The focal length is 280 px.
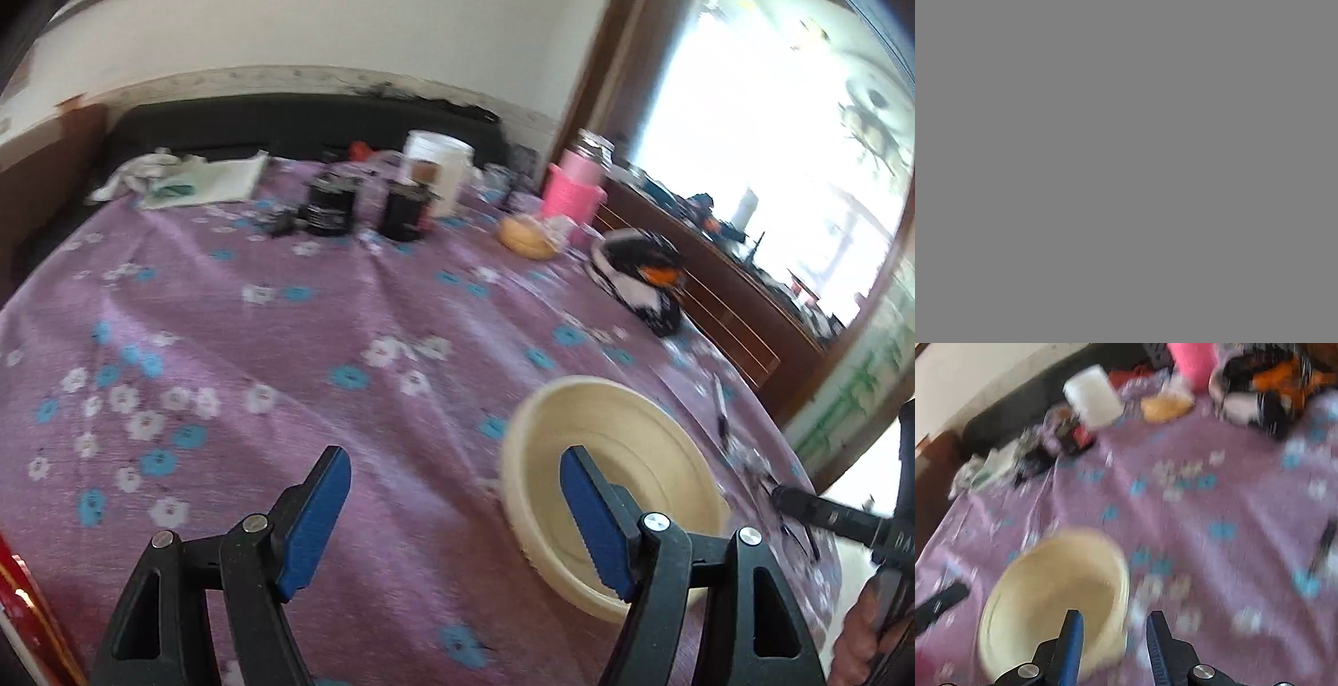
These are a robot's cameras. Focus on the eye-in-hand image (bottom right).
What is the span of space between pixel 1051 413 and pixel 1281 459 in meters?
0.417

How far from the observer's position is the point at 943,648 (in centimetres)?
28.9

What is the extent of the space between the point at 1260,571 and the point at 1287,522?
0.183 feet

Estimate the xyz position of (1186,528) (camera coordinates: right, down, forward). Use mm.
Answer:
(56, 12, 259)

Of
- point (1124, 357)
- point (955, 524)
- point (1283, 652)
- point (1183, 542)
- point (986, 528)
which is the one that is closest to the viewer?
point (1283, 652)

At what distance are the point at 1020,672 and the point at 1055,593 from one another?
0.141 meters

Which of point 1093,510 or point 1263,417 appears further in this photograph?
point 1093,510

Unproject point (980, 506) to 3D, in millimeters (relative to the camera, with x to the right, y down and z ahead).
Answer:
(-331, -26, 574)

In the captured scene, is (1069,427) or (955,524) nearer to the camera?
(1069,427)

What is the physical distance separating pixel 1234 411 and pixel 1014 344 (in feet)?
5.581

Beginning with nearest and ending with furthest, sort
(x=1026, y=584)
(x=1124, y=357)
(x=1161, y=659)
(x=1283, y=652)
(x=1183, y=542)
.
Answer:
(x=1161, y=659) < (x=1283, y=652) < (x=1026, y=584) < (x=1183, y=542) < (x=1124, y=357)

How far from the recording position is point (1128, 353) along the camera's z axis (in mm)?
1328

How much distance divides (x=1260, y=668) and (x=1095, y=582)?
0.133 m

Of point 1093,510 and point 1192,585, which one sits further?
point 1093,510

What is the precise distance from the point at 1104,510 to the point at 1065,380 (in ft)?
4.526

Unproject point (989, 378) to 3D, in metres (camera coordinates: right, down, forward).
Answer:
(-0.905, -0.962, 1.568)

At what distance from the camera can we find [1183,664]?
78 millimetres

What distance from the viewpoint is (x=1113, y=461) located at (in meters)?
0.401

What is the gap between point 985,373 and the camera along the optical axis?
1.545 m

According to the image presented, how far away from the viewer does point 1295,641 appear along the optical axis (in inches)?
5.68

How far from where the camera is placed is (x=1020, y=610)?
0.195 m

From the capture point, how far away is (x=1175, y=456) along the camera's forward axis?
13.88 inches

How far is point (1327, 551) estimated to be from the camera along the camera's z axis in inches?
6.90
